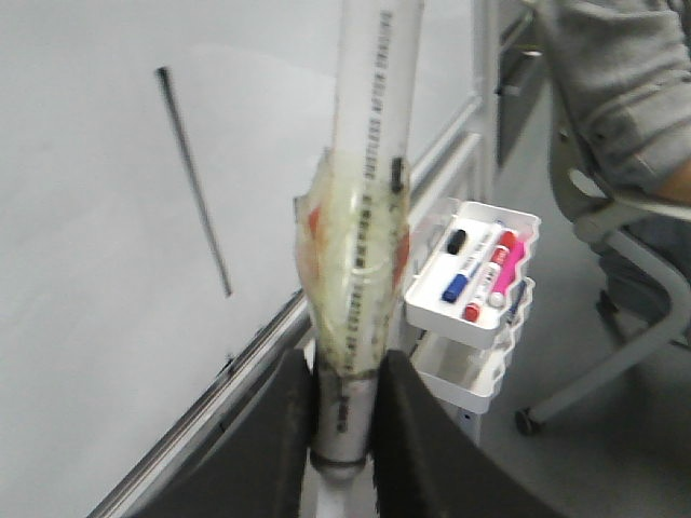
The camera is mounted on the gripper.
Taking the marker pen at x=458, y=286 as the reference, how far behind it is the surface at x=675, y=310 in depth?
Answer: about 34.2 cm
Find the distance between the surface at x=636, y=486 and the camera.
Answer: about 105.0 cm
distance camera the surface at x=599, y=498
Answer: about 103.4 cm
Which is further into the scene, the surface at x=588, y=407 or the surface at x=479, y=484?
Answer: the surface at x=588, y=407
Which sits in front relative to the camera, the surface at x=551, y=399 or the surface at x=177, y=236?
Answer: the surface at x=177, y=236
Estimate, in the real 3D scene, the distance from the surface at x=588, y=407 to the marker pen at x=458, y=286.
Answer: about 88.3 cm
